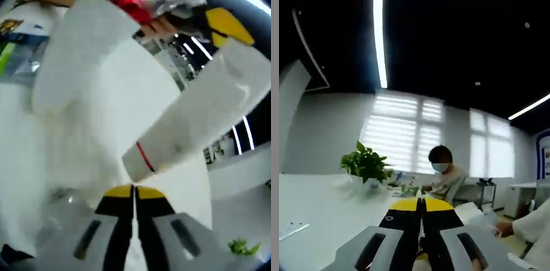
(1) Where along the depth axis is the spot at (468, 161), counting from the camera in cm?
Solution: 243 centimetres
(2) Need to know the nearer one: the potted green plant at (364, 163) or the spot at (363, 71).
Solution: the potted green plant at (364, 163)
(3) The spot at (392, 54) and the spot at (477, 135): which of them is farther from the lens?
Solution: the spot at (477, 135)
(4) What's the 3D distance the spot at (392, 54) to the potted green plant at (364, 163) in cm?
Solution: 209 centimetres
(5) Ranking the spot at (374, 66) and the spot at (517, 159) by distance from the camera, which comes out farther?
Solution: the spot at (517, 159)
